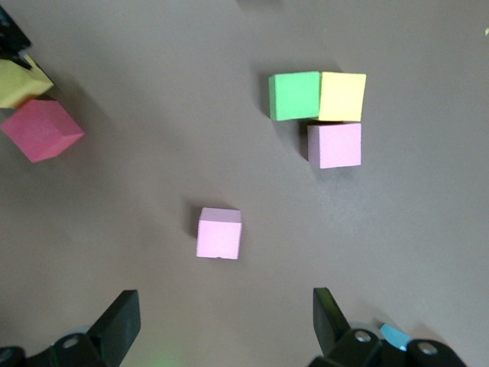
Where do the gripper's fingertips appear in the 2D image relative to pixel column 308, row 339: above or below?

The gripper's fingertips appear above pixel column 308, row 339 in the 2D image.

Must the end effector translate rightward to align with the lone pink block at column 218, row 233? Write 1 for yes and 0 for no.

0

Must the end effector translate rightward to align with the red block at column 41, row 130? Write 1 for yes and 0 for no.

0

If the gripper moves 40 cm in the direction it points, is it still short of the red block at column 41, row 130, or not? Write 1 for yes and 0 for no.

0

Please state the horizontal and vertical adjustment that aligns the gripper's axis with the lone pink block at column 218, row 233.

It's 0.027 m to the left and 0.044 m down.

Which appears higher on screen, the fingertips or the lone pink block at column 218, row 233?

The lone pink block at column 218, row 233 is higher in the photo.

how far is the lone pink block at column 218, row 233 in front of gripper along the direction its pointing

About 0.271 m along the axis.

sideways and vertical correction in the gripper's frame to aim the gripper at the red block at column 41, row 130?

To center the red block at column 41, row 130 on the tool axis, the gripper moves 0.257 m to the left and 0.105 m up.

